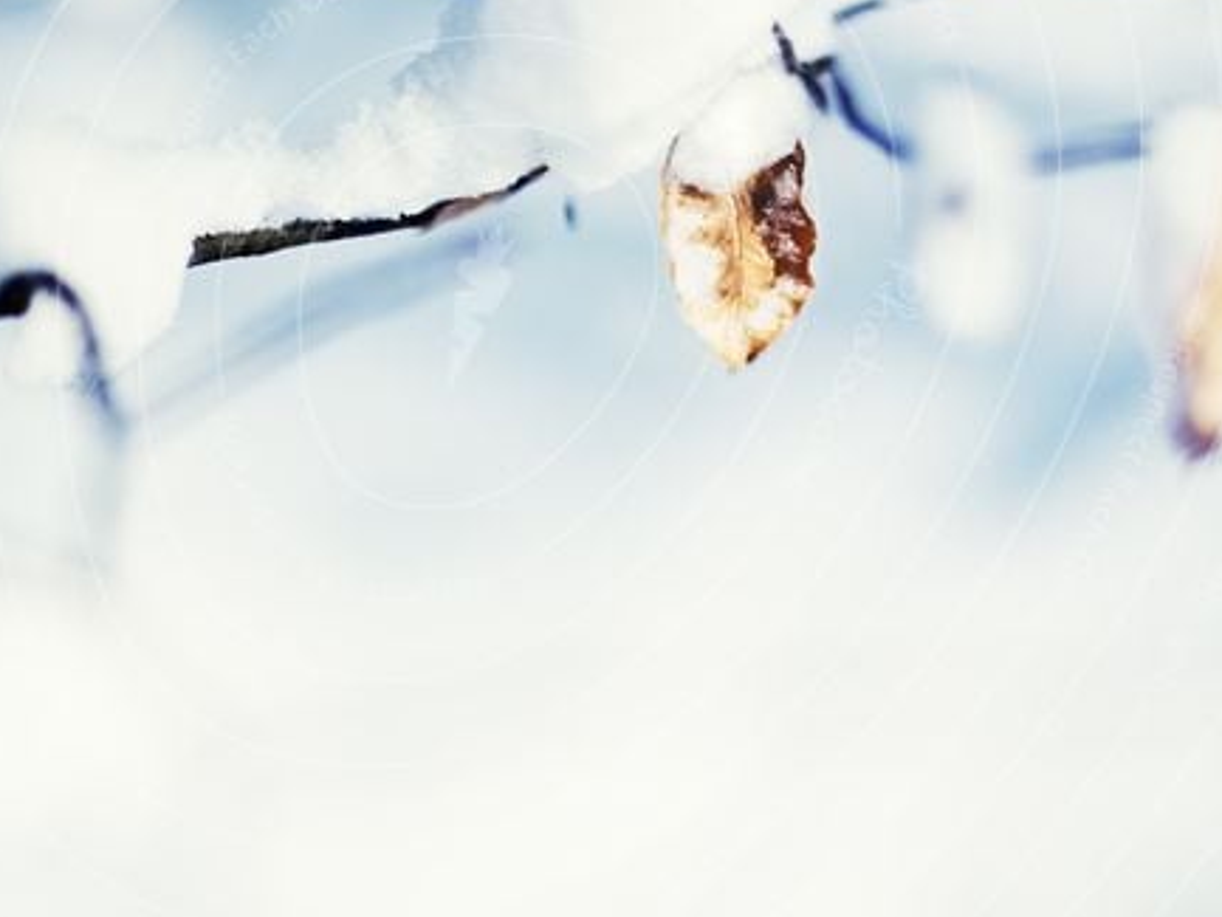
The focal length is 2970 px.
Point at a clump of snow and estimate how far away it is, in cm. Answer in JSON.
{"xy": [495, 83], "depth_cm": 64.1}
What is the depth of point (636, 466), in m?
0.648
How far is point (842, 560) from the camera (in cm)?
65.1
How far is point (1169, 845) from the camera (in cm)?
65.6
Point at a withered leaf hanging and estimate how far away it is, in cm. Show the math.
Position in the image: (1200, 266)
Edges: (1195, 108), (1209, 452)
Size in the image = √((1209 − 1195)² + (452 − 108)²) = 344 px
Actual size ≈ 7.6 cm
Distance = focal length × actual size / size in the image = 2970 × 7.6 / 344 = 65.6 cm
